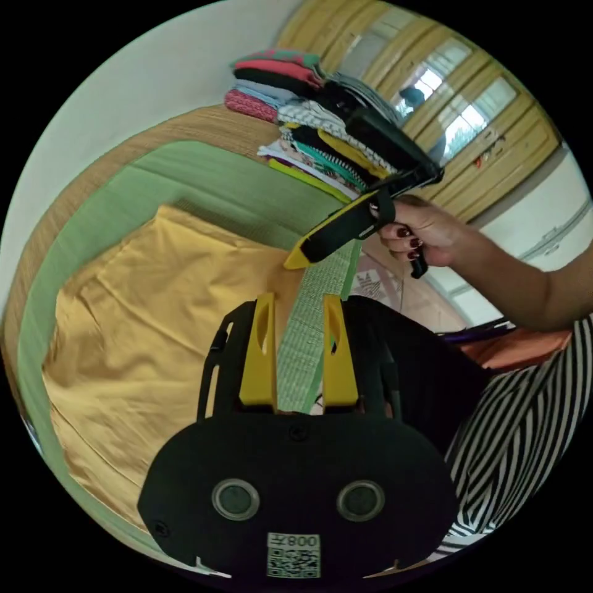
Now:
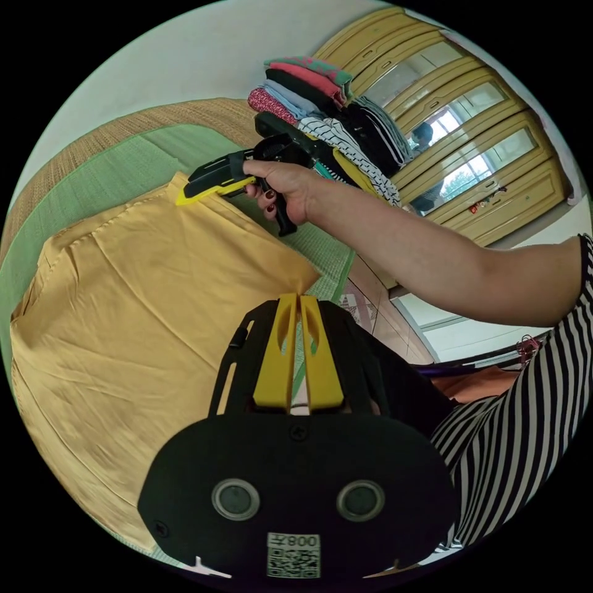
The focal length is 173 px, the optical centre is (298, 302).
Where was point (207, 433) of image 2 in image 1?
on the gripper
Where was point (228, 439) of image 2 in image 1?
on the gripper
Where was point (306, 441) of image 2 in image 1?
on the gripper
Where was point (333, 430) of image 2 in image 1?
on the gripper
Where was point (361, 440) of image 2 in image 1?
on the gripper
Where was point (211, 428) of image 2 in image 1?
on the gripper
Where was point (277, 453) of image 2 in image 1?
on the gripper
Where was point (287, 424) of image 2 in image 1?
on the gripper
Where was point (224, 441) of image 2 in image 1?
on the gripper
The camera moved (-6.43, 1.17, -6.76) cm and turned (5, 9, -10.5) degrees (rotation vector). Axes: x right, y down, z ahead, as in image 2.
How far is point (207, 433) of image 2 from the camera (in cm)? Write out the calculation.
Same point in image 1: it moves with the camera, so can't triangulate
Depth by eye ≈ 4.3 cm
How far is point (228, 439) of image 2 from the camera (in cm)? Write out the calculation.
Same point in image 1: it moves with the camera, so can't triangulate
Depth by eye ≈ 4.3 cm
